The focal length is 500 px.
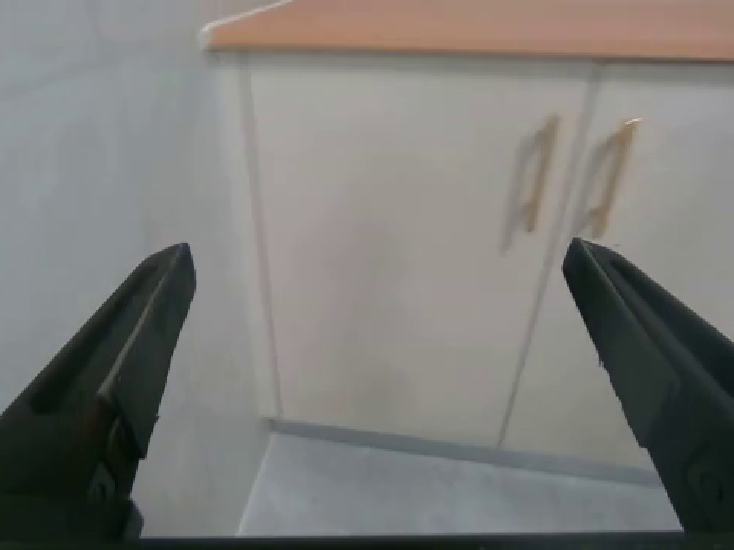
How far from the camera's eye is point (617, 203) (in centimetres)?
63.8

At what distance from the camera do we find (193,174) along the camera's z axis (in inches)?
23.57

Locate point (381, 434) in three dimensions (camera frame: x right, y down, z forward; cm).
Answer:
(3.2, 32.5, 101.1)

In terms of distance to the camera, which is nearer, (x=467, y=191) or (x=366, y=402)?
(x=467, y=191)

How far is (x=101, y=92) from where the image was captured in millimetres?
437

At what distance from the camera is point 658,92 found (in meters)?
0.559

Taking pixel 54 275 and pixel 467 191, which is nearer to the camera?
pixel 54 275

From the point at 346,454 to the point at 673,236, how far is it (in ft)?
2.321

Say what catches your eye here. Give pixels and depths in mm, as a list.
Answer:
- cabinet doors (529, 182): 634 mm

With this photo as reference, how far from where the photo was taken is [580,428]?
86.8 cm

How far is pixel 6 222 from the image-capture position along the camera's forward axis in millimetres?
345

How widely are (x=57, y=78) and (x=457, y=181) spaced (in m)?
0.448

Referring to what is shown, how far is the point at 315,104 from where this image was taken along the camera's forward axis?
61.2 centimetres

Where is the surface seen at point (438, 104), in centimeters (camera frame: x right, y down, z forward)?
(8.5, -20.2, 59.4)

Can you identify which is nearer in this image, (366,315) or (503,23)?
(503,23)

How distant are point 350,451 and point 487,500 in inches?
11.03

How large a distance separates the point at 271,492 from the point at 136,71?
77.7 cm

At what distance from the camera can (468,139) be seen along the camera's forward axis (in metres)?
0.613
